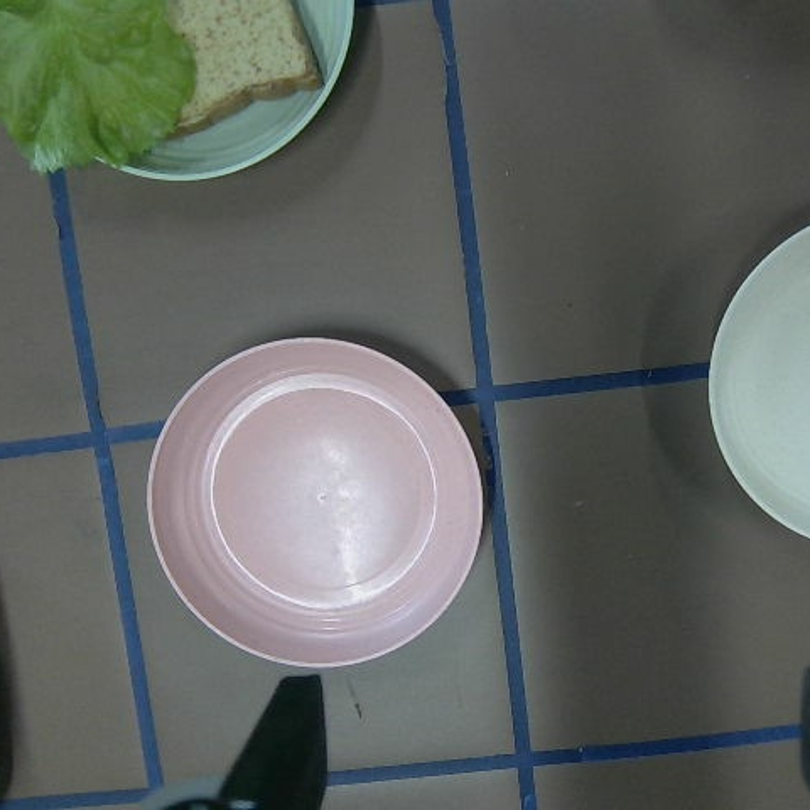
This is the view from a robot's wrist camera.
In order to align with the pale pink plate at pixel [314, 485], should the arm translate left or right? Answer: left
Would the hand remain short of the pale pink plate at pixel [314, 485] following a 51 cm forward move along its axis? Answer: no
